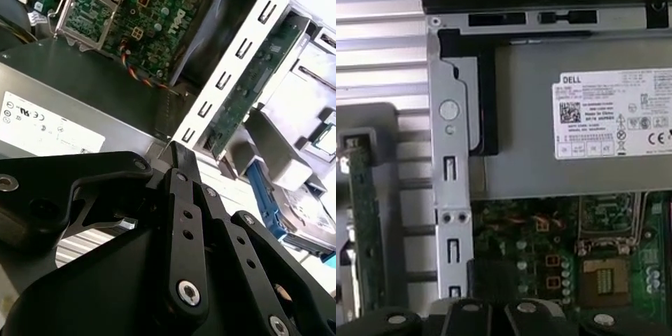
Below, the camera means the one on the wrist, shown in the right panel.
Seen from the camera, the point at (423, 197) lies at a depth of 0.377 m.
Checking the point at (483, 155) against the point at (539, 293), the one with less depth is the point at (483, 155).
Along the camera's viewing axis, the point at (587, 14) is 0.212 m out.
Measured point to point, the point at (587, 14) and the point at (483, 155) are 0.082 m apart.
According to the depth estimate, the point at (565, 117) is 0.226 m from the camera.
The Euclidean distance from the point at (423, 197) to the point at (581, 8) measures 0.219 m.
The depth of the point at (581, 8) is 0.212 m.
